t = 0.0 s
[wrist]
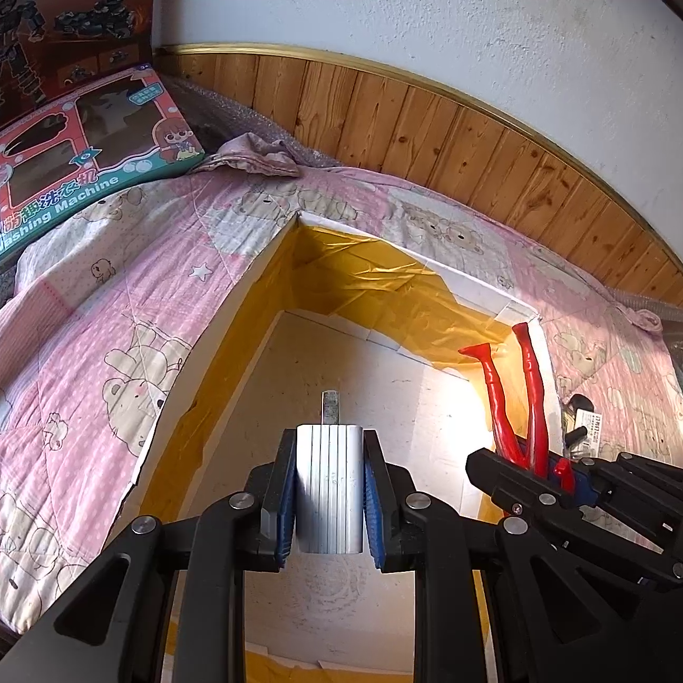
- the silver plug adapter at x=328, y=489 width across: 0.022 meters
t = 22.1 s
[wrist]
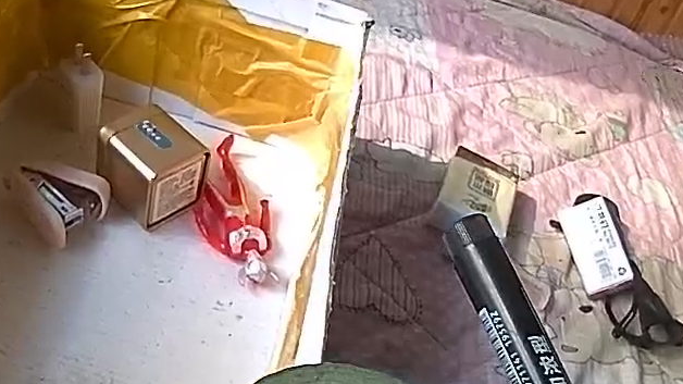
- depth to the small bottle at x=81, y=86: 0.408 meters
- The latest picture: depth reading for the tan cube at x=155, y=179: 0.365 meters
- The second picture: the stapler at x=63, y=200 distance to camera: 0.364 meters
